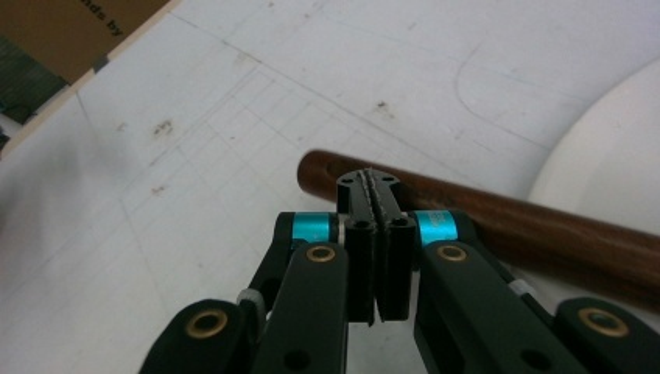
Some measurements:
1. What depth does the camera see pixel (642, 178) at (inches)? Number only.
3.8
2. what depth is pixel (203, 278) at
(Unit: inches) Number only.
5.9
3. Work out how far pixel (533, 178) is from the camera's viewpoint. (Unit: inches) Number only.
4.5
